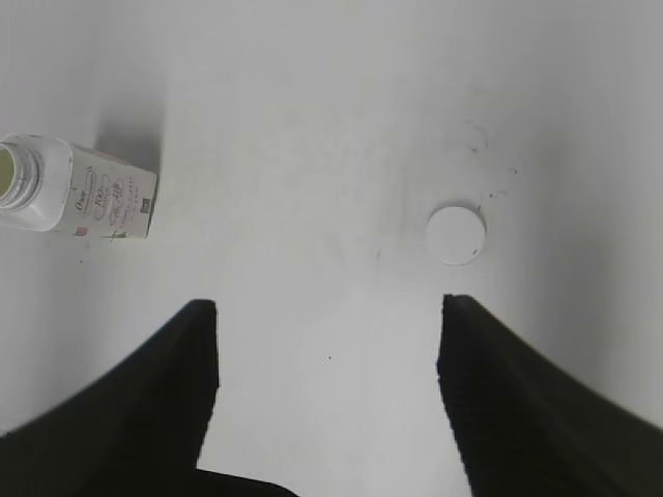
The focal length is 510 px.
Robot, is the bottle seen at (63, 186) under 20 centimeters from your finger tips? no
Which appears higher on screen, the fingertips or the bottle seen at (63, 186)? the bottle seen at (63, 186)
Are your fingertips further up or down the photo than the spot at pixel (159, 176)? down
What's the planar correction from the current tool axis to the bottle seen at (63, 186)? 15.4 centimeters left, then 2.9 centimeters down
